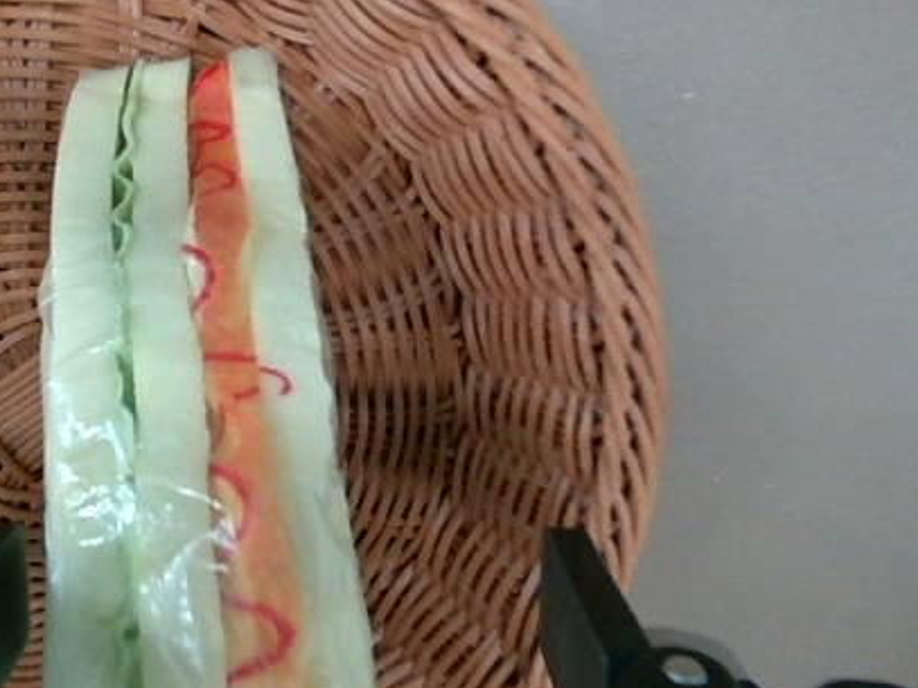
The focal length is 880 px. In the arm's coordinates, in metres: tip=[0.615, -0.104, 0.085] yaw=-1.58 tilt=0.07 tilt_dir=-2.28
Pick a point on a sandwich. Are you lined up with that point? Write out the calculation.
Sandwich: pixel (204, 431)
Spot straight below the gripper: (291, 542)
Gap right in the image ≈ -0.013 m
Gap up in the image ≈ 0.028 m
Image right, in the arm's axes = (cos(yaw), sin(yaw)) = (cos(-1.58), sin(-1.58)) = (-0.009, -1.000)
Image up, in the arm's axes = (-sin(yaw), cos(yaw)) = (1.000, -0.009)
Move = gap right × image right + gap up × image up = -0.013 × (-0.009, -1.000) + 0.028 × (1.000, -0.009) = (0.028, 0.013) m
Goal = tip + move = (0.615, -0.104) + (0.028, 0.013) = (0.643, -0.091) m
Distance to move = √(0.028² + 0.013²) = 0.031 m
Lined up (within 0.02 m)? 0.031 ≥ 0.02, so no
